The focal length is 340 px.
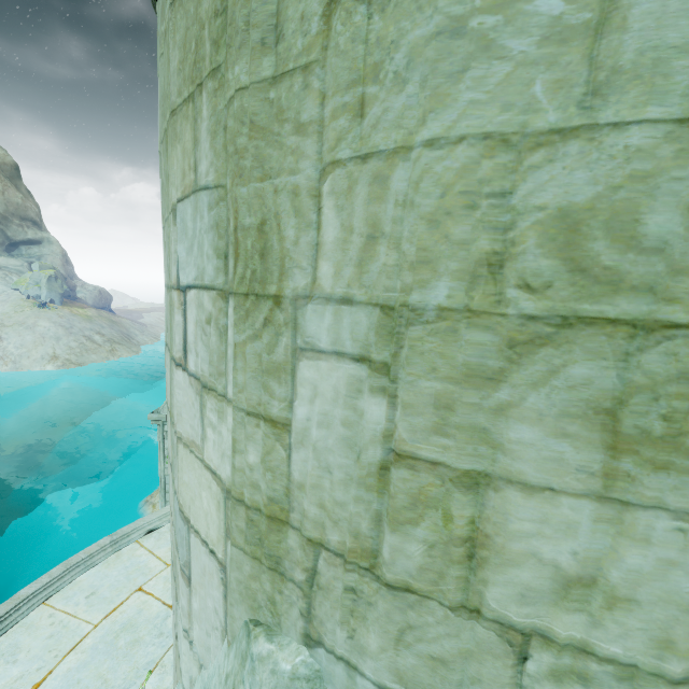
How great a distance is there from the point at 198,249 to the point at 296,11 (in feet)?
2.78

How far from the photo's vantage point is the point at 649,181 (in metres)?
0.67

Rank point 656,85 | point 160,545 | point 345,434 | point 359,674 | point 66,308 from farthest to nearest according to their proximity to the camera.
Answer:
1. point 66,308
2. point 160,545
3. point 359,674
4. point 345,434
5. point 656,85

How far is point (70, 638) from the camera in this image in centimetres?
566

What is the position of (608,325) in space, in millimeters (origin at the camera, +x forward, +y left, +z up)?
(720, -553, 39)

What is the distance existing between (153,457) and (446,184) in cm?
2557

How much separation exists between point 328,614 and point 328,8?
5.80ft

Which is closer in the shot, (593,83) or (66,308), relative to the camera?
(593,83)

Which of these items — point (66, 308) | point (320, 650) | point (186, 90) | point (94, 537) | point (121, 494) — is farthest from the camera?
point (66, 308)

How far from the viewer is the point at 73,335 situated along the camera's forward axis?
43438mm

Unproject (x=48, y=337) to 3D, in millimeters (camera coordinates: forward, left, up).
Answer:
(41125, 35278, 835)

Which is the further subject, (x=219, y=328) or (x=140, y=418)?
(x=140, y=418)

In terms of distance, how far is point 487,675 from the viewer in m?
0.91

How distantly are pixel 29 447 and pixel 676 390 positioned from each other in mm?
42396

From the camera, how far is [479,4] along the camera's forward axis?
0.72 metres

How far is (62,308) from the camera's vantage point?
46.5 meters

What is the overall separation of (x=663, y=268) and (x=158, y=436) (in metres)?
12.4

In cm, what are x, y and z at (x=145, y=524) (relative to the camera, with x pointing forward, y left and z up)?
(818, 472, -428)

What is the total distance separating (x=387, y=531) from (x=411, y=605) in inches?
8.7

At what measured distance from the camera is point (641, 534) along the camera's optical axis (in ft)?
2.45

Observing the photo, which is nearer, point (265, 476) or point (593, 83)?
point (593, 83)

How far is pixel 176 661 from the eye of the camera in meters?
2.32

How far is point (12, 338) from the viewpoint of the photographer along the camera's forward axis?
1547 inches
